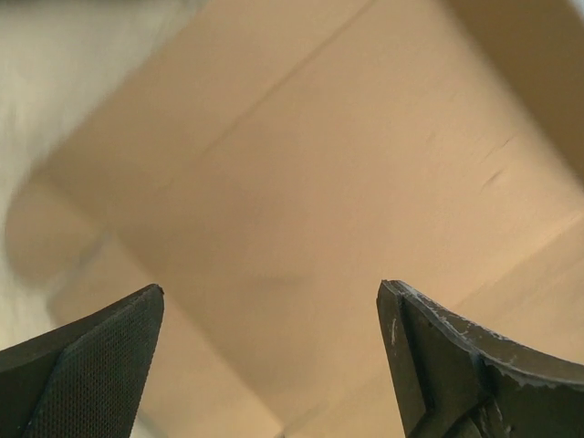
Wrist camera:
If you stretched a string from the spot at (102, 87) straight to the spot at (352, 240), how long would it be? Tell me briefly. ~20.7 cm
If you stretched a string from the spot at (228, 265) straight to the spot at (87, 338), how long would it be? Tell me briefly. ~15.6 cm
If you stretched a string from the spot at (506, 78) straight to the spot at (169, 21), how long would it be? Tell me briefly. ~26.4 cm
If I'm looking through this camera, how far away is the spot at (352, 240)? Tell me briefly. Roughly 24.5 cm.
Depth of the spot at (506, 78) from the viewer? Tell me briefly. Looks like 22.5 cm.
